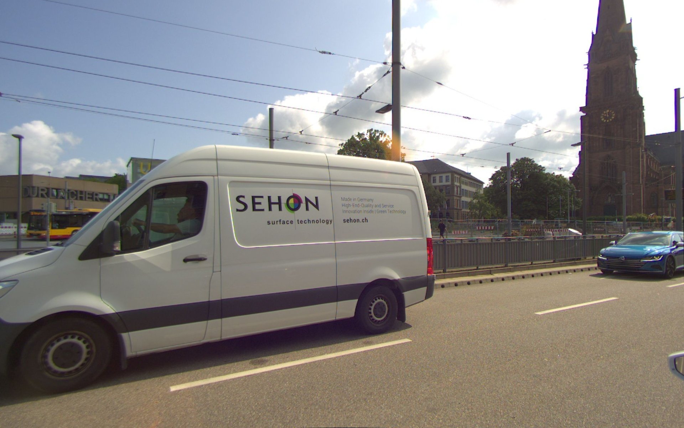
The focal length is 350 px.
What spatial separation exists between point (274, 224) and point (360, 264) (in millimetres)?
1412

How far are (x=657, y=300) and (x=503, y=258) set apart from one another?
4527mm

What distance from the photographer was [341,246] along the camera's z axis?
4.87 meters

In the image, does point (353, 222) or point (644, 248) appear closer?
point (353, 222)

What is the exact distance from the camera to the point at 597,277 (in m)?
10.6

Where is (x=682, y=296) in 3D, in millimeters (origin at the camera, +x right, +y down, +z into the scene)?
(7352, 1683, 7645)

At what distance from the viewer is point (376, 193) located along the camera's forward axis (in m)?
5.35

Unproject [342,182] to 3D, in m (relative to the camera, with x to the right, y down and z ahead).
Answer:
(-0.04, -0.47, 5.09)

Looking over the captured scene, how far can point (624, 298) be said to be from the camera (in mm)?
7514

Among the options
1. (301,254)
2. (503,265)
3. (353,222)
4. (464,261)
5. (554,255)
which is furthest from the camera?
(554,255)

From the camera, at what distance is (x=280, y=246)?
431 cm

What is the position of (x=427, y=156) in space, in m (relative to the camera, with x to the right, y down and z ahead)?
(2.41, -1.66, 10.17)

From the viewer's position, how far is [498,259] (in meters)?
11.6

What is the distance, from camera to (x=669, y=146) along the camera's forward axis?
2073 cm

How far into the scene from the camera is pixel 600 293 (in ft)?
26.7

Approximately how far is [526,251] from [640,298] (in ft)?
15.6

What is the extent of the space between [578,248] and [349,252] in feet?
43.4

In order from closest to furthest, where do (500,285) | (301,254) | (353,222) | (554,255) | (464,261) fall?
(301,254) < (353,222) < (464,261) < (500,285) < (554,255)

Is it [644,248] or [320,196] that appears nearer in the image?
[320,196]

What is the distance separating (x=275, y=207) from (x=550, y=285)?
26.7 ft

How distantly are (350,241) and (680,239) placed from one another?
13.5 meters

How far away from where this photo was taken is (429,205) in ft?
19.3

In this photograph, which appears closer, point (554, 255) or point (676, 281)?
point (676, 281)
